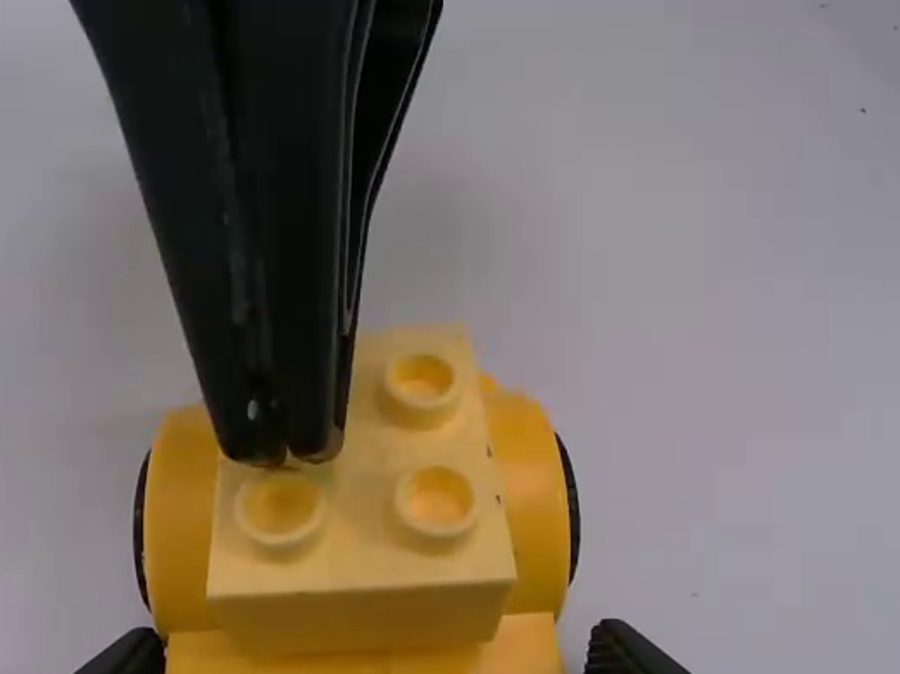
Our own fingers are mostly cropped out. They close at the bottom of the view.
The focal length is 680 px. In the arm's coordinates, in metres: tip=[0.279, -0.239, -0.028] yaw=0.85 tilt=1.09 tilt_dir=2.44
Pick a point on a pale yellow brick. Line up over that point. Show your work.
Pale yellow brick: at (361, 574)
Going straight down, the gripper lands at: (378, 662)
Error right in the image ≈ -0.001 m
Error up in the image ≈ -0.001 m
Image right, in the arm's axes = (cos(yaw), sin(yaw)) = (cos(0.85), sin(0.85)) = (0.660, 0.751)
Image up, in the arm's axes = (-sin(yaw), cos(yaw)) = (-0.751, 0.660)
Move = error right × image right + error up × image up = -0.001 × (0.660, 0.751) + (-0.001) × (-0.751, 0.660) = (0.000, -0.001) m
Goal = tip + move = (0.279, -0.239) + (0.000, -0.001) = (0.279, -0.240) m
Distance to move = √(0.000² + (-0.001)²) = 0.001 m
Lined up before the move (within 0.02 m)? 0.001 < 0.02, so yes
